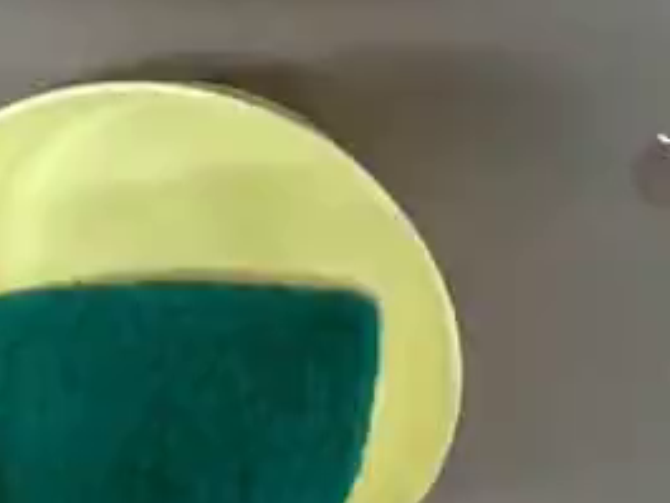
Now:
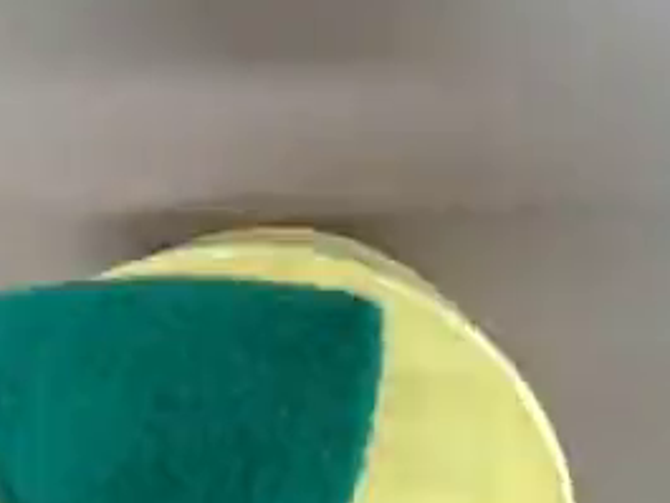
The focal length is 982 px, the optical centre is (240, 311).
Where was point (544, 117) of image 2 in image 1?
out of view
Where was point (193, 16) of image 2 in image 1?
out of view
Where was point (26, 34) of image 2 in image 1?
out of view
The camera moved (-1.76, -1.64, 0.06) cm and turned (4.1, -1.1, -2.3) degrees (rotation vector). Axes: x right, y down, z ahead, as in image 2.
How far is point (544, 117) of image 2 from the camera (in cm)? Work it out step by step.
Same point in image 1: out of view, so can't triangulate
Depth ≈ 19.8 cm
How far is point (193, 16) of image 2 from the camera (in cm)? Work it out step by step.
Same point in image 1: out of view, so can't triangulate
Depth ≈ 20.0 cm
